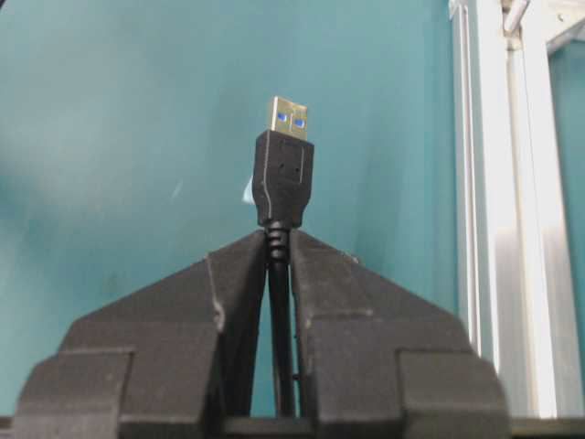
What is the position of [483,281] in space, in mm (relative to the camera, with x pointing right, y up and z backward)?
(67, -18, -205)

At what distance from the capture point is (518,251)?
206mm

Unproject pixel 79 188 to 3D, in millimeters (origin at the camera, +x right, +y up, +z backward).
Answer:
(-76, 14, -217)

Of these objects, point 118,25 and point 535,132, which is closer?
point 535,132

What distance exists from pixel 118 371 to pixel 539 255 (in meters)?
0.173

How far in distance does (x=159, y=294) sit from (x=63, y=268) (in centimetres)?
12.4

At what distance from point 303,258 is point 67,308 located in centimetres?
11.1

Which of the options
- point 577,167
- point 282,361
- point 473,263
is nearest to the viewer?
point 282,361

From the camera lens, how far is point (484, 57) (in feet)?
0.752

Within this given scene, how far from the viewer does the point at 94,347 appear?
74mm

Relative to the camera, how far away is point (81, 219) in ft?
0.695

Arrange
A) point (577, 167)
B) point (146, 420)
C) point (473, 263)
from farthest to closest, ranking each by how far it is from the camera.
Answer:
point (577, 167) → point (473, 263) → point (146, 420)

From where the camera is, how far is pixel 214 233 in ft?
0.704

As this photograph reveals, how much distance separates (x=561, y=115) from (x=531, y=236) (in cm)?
7.5

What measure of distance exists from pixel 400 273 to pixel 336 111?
73 millimetres

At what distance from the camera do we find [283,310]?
0.156 meters

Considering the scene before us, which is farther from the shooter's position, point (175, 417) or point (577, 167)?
point (577, 167)

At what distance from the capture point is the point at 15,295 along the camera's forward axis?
198 millimetres

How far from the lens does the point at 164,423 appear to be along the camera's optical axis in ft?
0.207

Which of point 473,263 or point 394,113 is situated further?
point 394,113

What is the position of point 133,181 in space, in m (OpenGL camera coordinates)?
(-0.057, 0.017, -0.220)

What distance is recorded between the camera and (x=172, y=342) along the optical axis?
2.94 inches

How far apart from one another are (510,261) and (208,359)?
0.157 m
